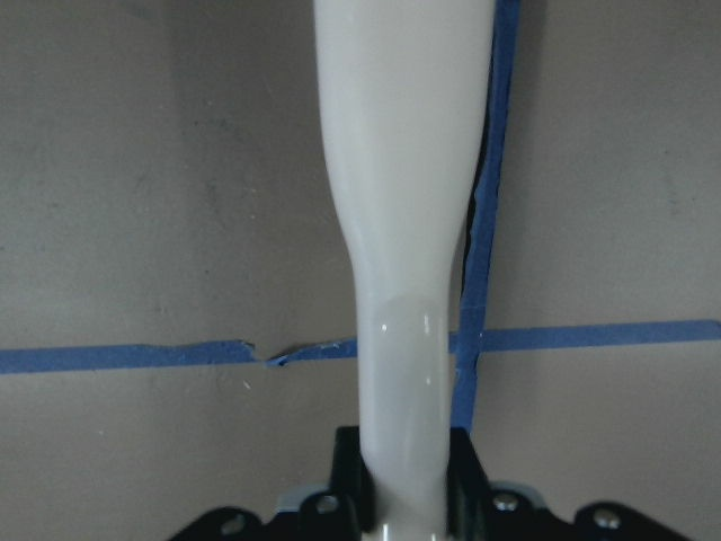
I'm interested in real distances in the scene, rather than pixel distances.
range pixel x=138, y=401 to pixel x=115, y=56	124 mm
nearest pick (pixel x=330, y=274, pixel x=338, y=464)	pixel x=338, y=464
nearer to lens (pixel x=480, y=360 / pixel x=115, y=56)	pixel x=115, y=56
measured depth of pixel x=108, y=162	165 mm
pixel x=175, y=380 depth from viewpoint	198 mm
